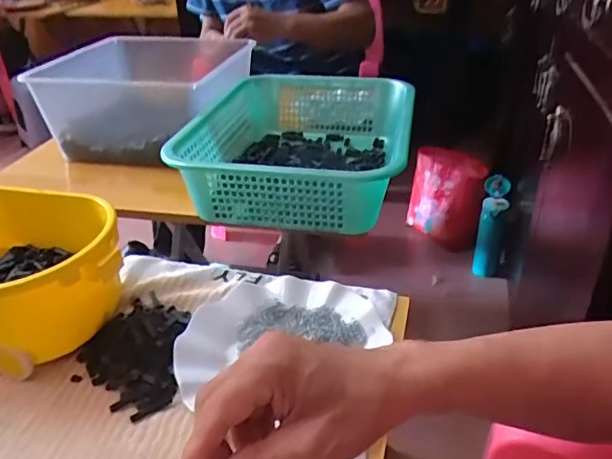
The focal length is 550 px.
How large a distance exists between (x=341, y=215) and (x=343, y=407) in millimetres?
373

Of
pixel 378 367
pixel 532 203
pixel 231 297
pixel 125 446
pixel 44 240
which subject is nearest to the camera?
pixel 378 367

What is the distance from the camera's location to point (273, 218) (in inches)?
26.73

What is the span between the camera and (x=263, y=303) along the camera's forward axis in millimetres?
536

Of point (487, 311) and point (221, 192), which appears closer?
point (221, 192)

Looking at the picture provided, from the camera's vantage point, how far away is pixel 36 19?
2.394 meters

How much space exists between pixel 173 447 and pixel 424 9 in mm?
1753

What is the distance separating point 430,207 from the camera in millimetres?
1569

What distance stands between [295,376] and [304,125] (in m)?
0.715

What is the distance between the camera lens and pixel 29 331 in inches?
17.93

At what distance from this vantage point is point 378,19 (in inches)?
51.65

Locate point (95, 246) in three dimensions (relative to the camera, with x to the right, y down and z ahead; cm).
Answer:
(-17.8, 1.5, 46.4)

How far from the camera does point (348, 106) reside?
927 mm

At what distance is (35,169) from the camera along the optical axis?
35.34 inches

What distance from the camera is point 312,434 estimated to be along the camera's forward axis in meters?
0.292

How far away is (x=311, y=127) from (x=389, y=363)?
68.1 centimetres

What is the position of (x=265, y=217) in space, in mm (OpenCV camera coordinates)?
(-50, -15, 680)

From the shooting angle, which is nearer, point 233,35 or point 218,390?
point 218,390

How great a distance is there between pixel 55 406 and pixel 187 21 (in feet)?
4.605

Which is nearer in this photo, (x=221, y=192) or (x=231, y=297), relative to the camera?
(x=231, y=297)

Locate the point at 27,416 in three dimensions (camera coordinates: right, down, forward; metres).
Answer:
(-0.228, 0.153, 0.448)

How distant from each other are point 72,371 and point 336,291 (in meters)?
0.254

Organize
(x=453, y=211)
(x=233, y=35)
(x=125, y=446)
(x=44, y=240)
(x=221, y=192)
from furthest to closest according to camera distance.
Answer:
(x=453, y=211) > (x=233, y=35) > (x=221, y=192) > (x=44, y=240) > (x=125, y=446)
